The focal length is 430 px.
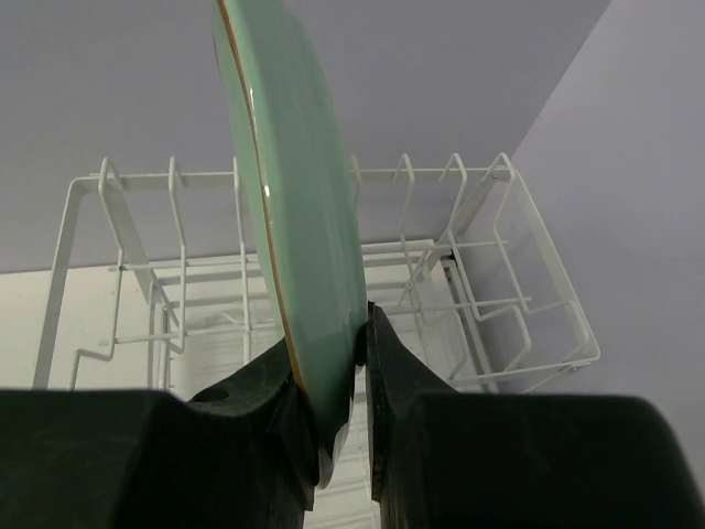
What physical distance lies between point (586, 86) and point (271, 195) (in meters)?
0.38

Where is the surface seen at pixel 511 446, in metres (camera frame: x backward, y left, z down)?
(-0.031, -0.011, 0.013)

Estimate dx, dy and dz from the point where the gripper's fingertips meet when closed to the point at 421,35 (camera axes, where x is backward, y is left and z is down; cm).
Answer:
(-17.4, -5.0, -18.9)

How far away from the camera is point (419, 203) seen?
505 mm

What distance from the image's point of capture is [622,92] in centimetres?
33.0

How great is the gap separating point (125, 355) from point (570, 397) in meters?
0.50

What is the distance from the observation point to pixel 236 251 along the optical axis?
1.736 feet

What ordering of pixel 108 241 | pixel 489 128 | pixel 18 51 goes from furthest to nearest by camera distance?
pixel 108 241, pixel 489 128, pixel 18 51

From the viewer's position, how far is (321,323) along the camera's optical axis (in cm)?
9.2

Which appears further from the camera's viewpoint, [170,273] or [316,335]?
[170,273]

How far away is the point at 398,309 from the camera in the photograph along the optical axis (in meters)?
0.52

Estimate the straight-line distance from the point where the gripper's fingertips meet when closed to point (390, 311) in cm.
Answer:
35.8

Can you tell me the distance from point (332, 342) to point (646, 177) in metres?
0.32

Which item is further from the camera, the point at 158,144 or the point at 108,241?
the point at 108,241

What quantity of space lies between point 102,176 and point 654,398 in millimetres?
413

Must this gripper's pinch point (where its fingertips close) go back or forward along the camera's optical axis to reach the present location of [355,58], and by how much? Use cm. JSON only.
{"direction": "forward", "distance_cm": 18.1}

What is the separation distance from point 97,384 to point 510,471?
1.648 ft

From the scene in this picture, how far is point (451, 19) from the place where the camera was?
0.32m

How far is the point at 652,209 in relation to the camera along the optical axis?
317 mm

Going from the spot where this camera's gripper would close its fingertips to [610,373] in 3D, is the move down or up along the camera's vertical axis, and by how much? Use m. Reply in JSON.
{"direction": "down", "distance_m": 0.077}

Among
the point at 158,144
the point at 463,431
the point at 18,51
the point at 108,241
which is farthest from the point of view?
the point at 108,241

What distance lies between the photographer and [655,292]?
1.052 feet

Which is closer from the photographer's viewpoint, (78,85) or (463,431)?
(463,431)

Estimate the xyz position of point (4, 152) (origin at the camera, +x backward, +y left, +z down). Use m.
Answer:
(-0.340, 0.283, -0.087)

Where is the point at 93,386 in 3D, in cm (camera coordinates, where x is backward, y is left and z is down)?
(-43.2, 27.1, 12.5)

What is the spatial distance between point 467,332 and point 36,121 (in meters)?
0.46

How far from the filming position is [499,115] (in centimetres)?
41.4
